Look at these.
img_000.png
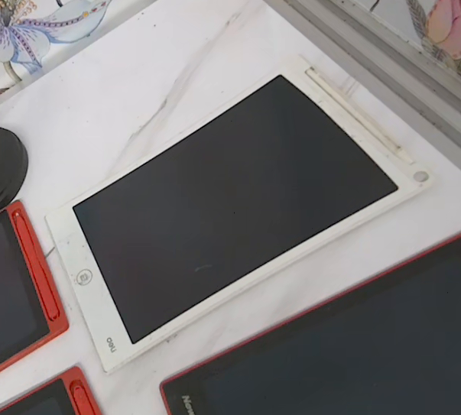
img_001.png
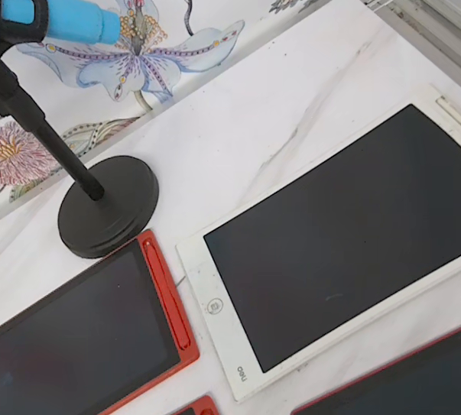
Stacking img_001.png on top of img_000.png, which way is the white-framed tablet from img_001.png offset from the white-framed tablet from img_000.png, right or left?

Right.

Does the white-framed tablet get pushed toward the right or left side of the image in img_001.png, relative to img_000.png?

Right.

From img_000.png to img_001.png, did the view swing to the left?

Yes.

